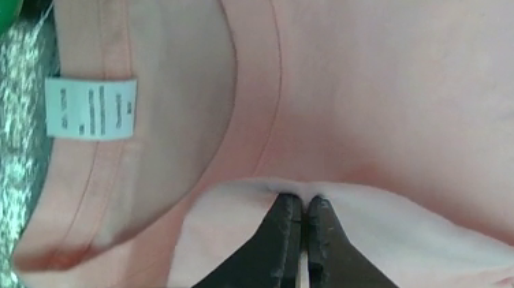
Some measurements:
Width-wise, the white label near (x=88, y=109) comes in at 3.5 centimetres.
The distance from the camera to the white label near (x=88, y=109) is 22.1 centimetres.
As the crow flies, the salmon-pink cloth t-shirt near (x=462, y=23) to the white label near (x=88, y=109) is 18.1 centimetres.
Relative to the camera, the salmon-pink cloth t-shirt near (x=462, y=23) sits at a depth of 26.8 centimetres.
